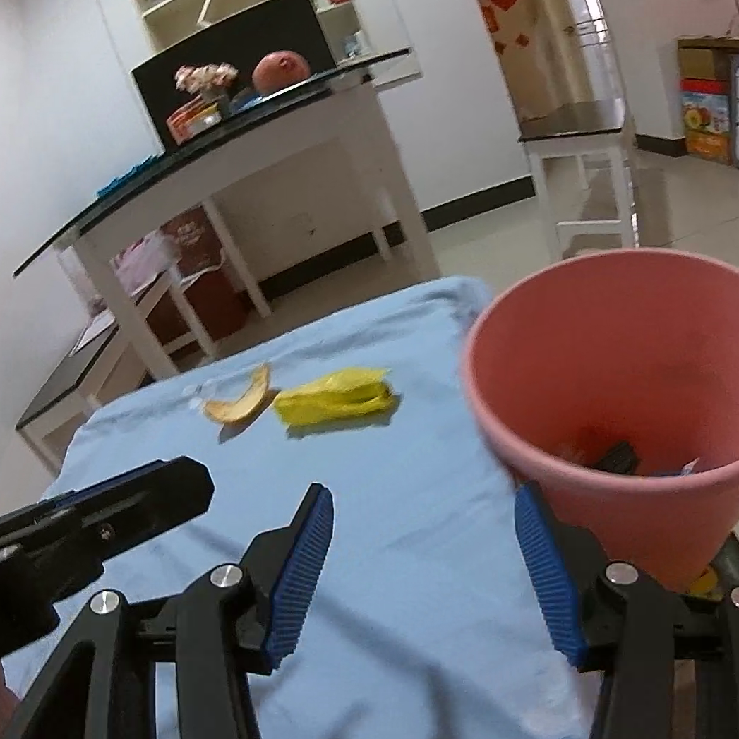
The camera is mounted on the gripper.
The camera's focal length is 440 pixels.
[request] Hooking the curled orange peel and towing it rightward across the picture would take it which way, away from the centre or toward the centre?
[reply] Toward the centre
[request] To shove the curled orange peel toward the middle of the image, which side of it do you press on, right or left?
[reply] Left
